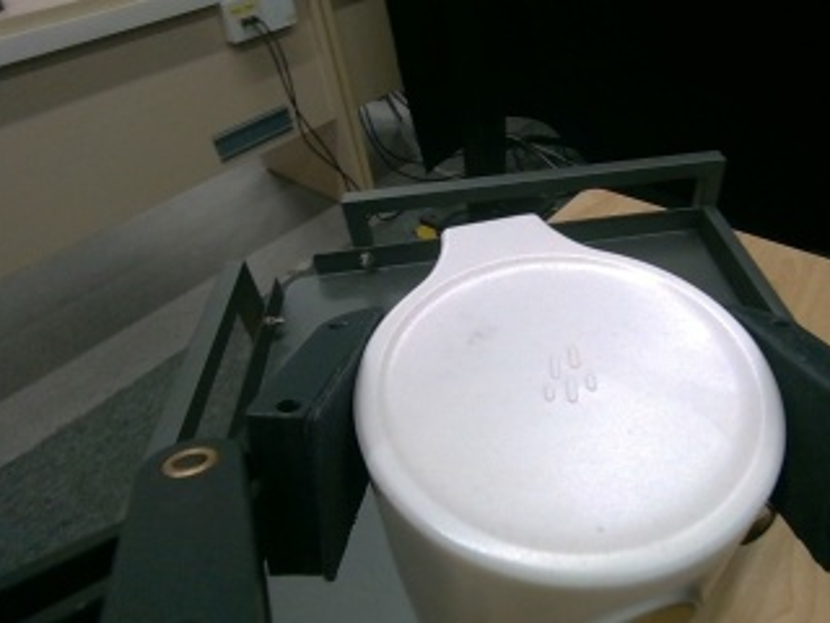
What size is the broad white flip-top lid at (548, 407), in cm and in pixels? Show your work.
Real size ≈ 5.8 cm
Edge pixels: (375, 335), (765, 497)
Size in pixels = sqrt((765 - 375)^2 + (497 - 335)^2) = 422 px
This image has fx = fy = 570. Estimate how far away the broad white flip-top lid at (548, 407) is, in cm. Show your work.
Depth = focal length * real size / size in pixels = 570 * 5.8 / 422 = 7.8 cm
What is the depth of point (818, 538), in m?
0.076
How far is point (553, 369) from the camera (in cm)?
8.3
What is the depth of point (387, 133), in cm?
219.1
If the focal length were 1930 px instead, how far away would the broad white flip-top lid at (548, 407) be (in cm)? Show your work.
Depth = focal length * real size / size in pixels = 1930 * 5.8 / 422 = 26.5 cm
